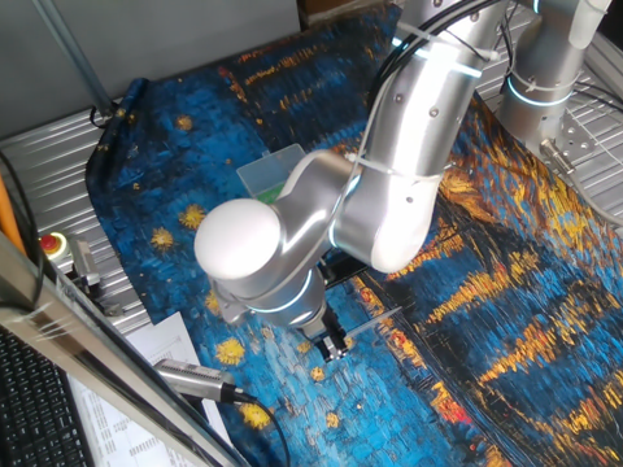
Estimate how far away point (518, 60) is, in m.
1.069
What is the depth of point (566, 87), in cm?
108.3
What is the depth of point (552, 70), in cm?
103.6
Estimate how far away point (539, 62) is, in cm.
103.2
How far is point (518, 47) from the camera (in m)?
1.064
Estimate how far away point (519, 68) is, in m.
1.074
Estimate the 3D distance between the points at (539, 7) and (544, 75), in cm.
13.3
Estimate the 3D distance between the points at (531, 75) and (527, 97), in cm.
5.4
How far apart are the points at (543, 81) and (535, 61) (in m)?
0.041
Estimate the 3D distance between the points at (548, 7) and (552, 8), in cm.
0.7
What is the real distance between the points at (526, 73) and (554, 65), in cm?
5.7
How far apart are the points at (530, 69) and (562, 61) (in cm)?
5.9
